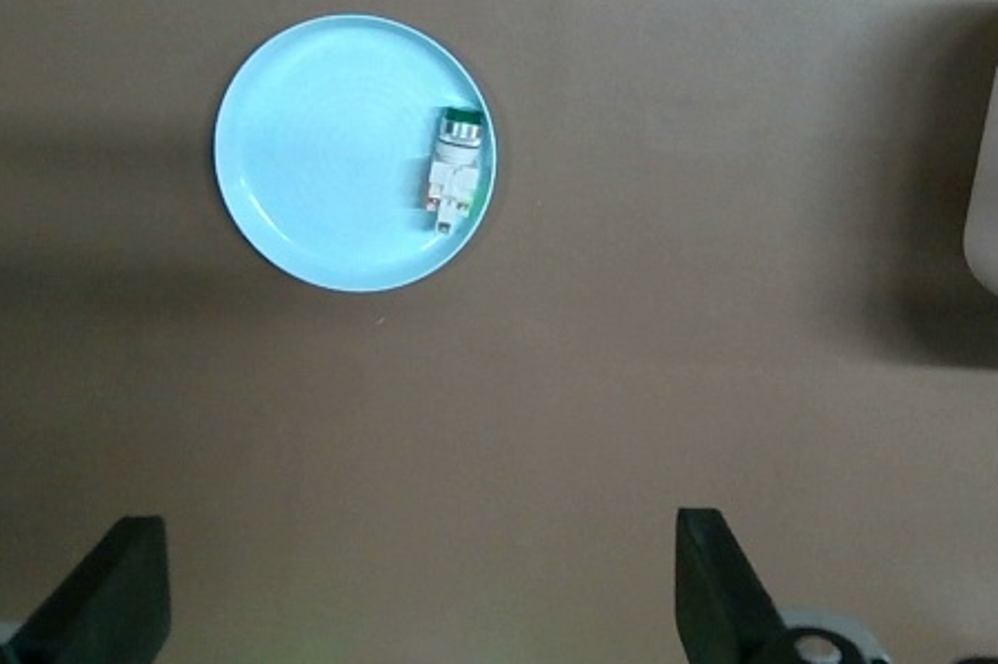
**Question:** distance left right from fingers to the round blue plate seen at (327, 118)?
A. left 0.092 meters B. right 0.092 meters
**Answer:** A. left 0.092 meters

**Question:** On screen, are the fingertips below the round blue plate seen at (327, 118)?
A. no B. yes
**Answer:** B. yes

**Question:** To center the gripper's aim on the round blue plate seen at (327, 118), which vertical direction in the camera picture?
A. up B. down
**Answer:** A. up

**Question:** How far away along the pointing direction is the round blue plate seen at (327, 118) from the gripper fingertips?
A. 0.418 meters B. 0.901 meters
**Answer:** A. 0.418 meters

